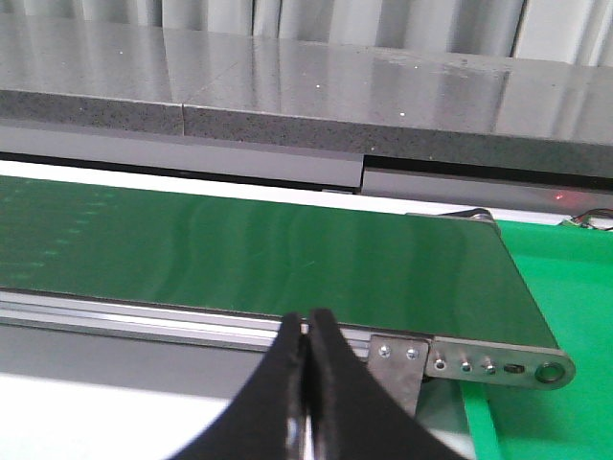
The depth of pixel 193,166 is 60.5 centimeters.
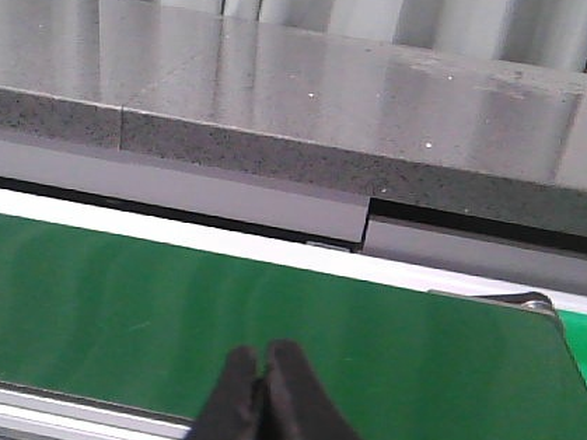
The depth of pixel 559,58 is 114.1 centimeters.
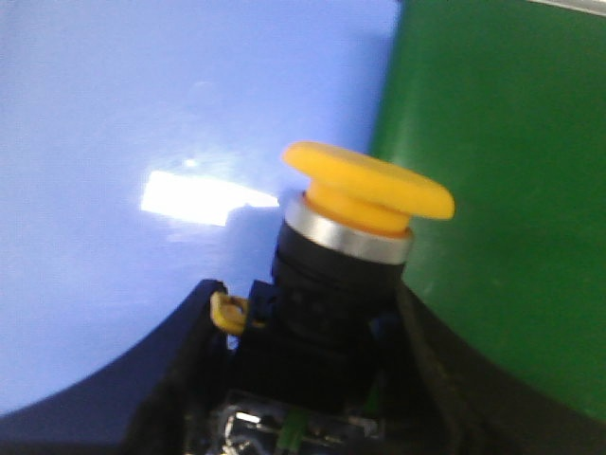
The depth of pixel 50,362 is 21.6 centimeters.
